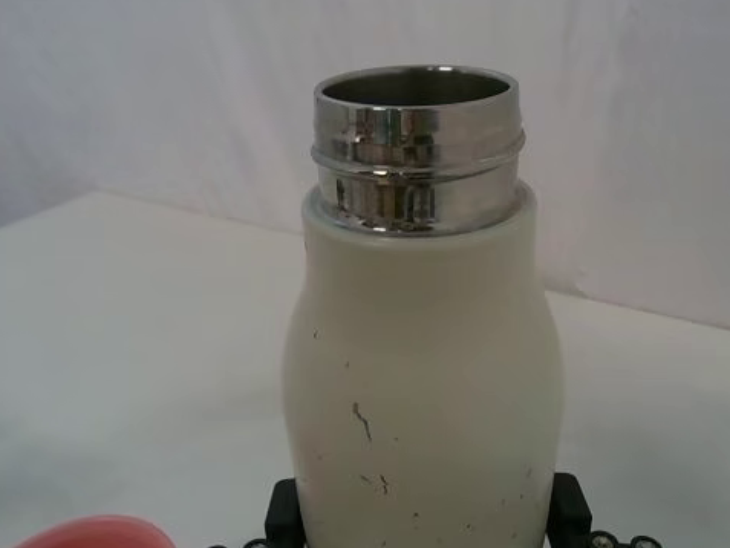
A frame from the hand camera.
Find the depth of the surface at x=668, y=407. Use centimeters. 36.1 cm from the camera.
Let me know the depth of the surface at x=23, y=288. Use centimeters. About 57.6 cm.
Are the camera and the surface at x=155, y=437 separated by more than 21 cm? yes
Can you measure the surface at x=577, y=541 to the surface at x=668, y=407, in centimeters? Just about 25.6 cm.
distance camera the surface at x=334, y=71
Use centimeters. Its depth is about 49.5 cm.
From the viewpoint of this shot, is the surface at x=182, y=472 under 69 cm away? yes
